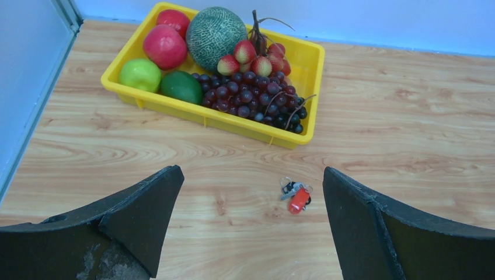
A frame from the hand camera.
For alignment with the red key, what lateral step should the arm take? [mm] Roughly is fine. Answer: Right by 81 millimeters.
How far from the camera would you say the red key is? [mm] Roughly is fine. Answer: Around 422 millimeters.
